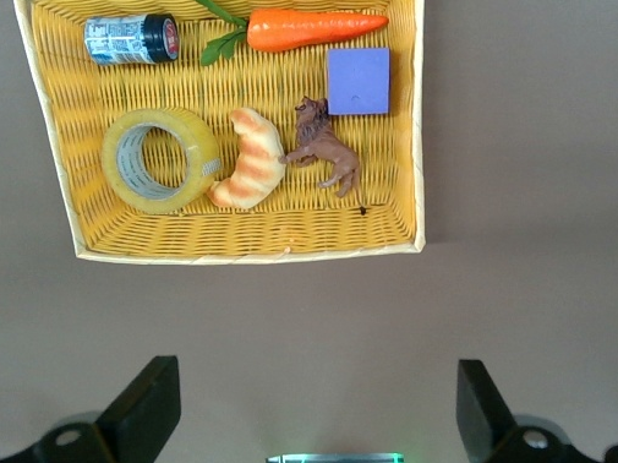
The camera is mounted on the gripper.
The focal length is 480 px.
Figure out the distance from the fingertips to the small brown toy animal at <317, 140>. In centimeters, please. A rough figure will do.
Looks like 36 centimeters.
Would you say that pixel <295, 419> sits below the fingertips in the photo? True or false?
True.
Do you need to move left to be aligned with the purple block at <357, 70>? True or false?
false
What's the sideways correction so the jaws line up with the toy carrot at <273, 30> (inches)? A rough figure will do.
For the toy carrot at <273, 30>: 3 inches to the left.
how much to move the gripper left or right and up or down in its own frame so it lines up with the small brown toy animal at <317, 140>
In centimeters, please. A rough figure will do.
To center the small brown toy animal at <317, 140> on the tool axis, the gripper moves 3 centimeters to the left and 8 centimeters up.
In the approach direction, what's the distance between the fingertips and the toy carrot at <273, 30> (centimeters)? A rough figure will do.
The toy carrot at <273, 30> is 33 centimeters ahead.
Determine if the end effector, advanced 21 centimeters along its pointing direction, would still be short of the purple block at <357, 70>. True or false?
true
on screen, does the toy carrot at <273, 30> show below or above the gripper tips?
In the 2D image, the toy carrot at <273, 30> is above the gripper tips.
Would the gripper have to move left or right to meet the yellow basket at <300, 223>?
left
